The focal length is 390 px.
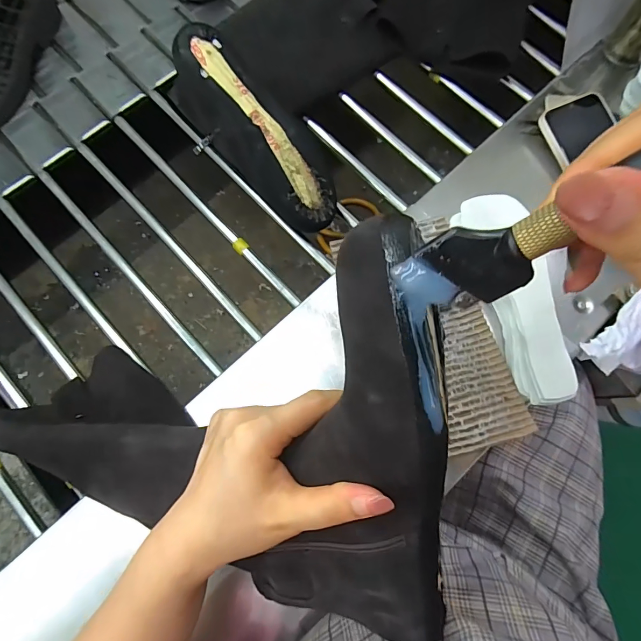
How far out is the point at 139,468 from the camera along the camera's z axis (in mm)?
298

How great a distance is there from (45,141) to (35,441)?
1.421ft

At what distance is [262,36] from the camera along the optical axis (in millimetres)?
593

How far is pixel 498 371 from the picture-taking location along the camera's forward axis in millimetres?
407

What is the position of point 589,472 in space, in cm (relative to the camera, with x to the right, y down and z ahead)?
(30.6, 17.5, 43.7)

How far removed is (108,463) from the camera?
306 mm

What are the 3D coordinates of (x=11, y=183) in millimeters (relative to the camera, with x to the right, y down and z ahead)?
(-408, -177, 537)

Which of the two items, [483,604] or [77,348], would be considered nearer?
[483,604]

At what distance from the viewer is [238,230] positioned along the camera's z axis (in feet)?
2.396

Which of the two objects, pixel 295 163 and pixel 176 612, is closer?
pixel 176 612

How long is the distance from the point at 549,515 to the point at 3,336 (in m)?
0.844

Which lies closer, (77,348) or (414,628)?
(414,628)

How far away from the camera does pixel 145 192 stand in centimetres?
73.4

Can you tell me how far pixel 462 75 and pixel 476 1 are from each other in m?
0.123

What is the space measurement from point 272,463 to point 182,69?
47.9 cm

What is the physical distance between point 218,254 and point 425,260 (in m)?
0.625

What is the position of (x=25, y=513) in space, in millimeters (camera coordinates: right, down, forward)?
(-321, 212, 412)

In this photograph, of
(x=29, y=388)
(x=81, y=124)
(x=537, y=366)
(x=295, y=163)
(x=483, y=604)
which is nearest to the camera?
(x=483, y=604)

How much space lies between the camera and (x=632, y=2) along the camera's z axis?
0.501 meters

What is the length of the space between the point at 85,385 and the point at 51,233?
39.7cm

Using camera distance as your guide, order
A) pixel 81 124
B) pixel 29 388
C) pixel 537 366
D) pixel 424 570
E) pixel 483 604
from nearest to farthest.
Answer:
pixel 424 570 → pixel 483 604 → pixel 537 366 → pixel 81 124 → pixel 29 388

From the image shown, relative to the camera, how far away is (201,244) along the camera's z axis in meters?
0.732

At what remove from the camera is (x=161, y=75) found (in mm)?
598
